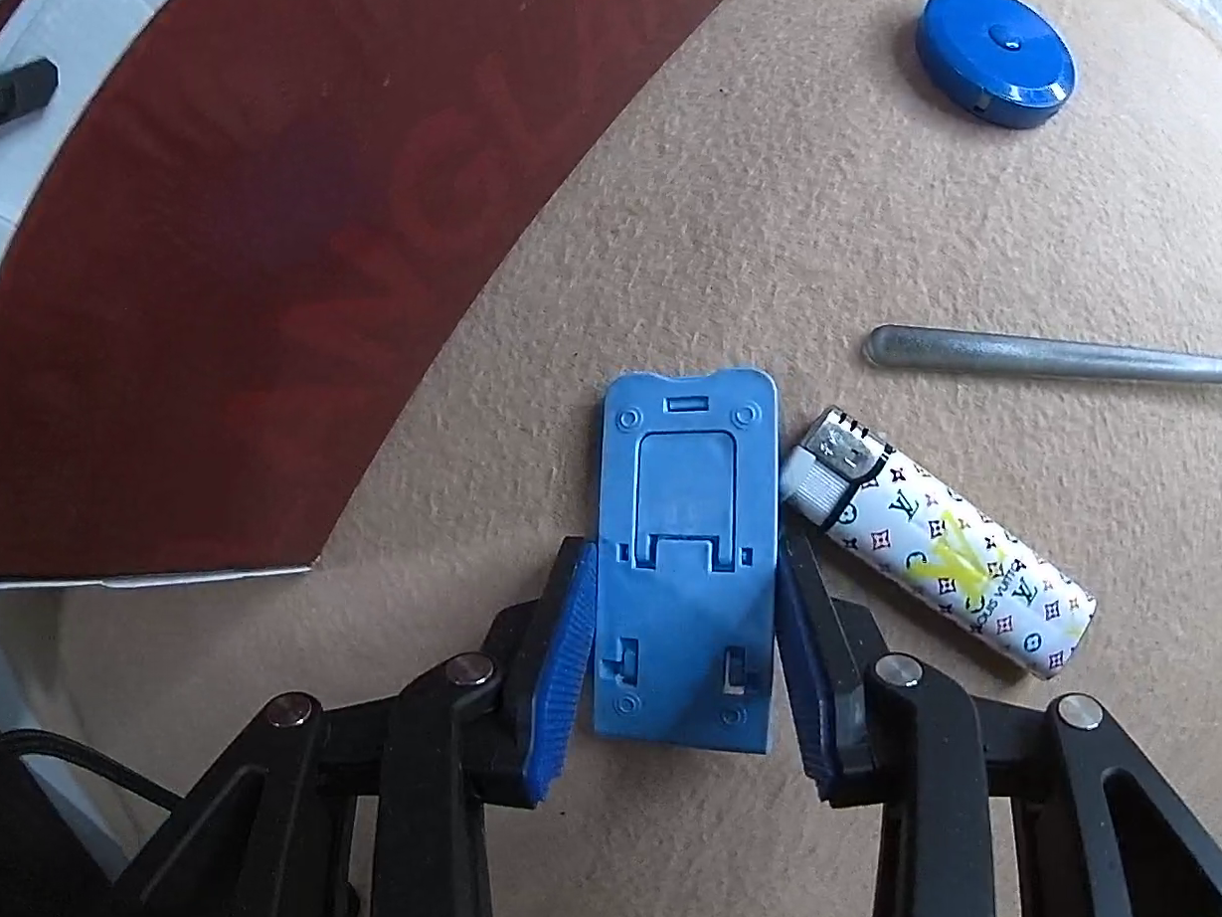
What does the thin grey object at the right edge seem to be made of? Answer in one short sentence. It seems to be made of metal.
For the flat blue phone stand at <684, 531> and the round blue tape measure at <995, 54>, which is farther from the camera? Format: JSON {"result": "round blue tape measure"}
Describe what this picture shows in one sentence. A black gripper with blue pads has its jaws on either side of a flat blue plastic object on a tan surface, with a patterned lighter, a metal rod-like handle, a round blue object and a dark red sheet nearby.
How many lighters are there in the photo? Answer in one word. One
